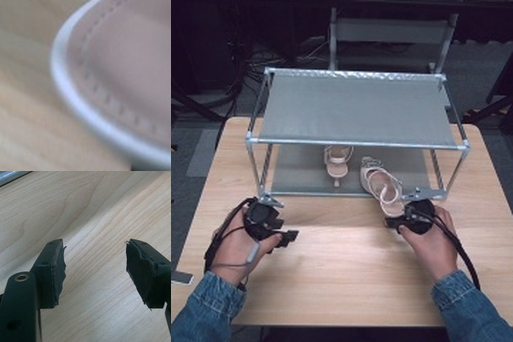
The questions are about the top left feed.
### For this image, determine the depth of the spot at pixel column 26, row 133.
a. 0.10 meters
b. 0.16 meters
b. 0.16 meters

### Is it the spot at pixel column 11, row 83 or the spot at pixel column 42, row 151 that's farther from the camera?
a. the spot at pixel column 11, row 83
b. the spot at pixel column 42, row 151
a. the spot at pixel column 11, row 83

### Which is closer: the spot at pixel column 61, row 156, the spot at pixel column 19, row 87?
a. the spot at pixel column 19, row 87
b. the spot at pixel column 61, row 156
b. the spot at pixel column 61, row 156

